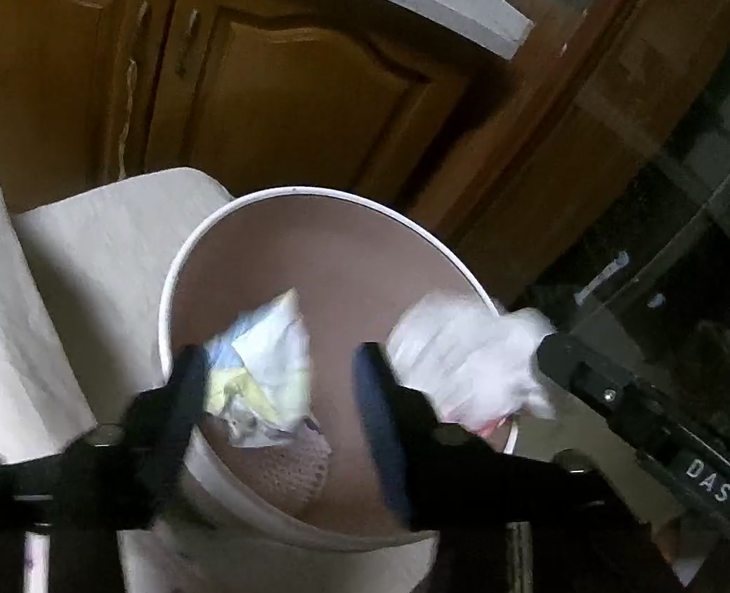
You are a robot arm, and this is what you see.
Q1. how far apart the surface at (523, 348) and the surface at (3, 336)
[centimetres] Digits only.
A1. 24.7

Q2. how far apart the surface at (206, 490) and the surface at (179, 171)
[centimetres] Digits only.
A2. 48.5

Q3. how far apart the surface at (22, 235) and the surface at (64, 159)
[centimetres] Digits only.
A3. 32.9

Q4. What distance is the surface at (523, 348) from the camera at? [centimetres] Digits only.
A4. 20.8

